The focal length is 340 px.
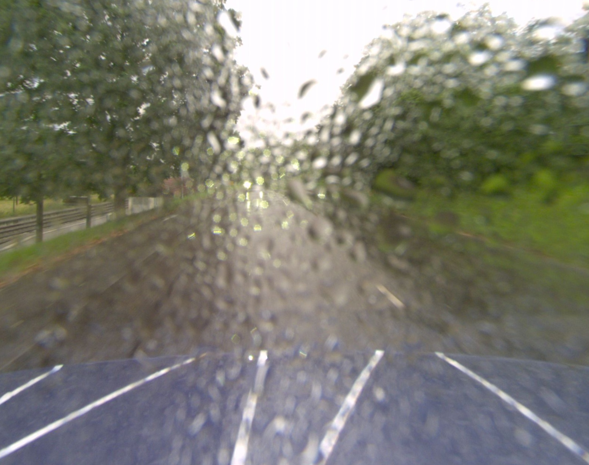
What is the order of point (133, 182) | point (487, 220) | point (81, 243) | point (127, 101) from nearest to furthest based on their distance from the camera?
1. point (81, 243)
2. point (127, 101)
3. point (487, 220)
4. point (133, 182)

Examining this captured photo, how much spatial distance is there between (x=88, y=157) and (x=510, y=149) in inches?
467

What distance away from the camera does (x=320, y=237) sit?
8.99 metres

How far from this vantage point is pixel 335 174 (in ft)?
94.3

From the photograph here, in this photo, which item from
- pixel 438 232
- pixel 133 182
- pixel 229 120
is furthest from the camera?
pixel 133 182

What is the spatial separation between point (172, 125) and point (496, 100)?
10960 mm

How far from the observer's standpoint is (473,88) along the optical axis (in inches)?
528

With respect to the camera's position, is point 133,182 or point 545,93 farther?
point 133,182

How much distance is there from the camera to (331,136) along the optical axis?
21019 millimetres

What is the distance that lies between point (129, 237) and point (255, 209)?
7.61 meters

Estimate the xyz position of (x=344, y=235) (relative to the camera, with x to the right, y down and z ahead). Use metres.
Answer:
(1.26, 0.04, 9.26)

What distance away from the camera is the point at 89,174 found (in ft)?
30.1

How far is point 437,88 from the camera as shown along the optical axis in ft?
45.4

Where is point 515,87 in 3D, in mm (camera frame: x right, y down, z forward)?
(6677, -4451, 10535)

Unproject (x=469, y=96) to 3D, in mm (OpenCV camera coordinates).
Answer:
(6083, -4800, 12033)

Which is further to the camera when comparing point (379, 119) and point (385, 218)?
point (379, 119)

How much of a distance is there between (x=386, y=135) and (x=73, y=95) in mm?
12252

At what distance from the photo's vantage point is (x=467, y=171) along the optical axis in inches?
458

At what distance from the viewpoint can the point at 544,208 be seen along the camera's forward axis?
8.77 metres

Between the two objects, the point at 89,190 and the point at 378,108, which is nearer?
the point at 89,190

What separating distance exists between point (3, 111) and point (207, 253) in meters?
9.30

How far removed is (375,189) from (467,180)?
8.36m

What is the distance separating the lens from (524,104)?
10.0 metres
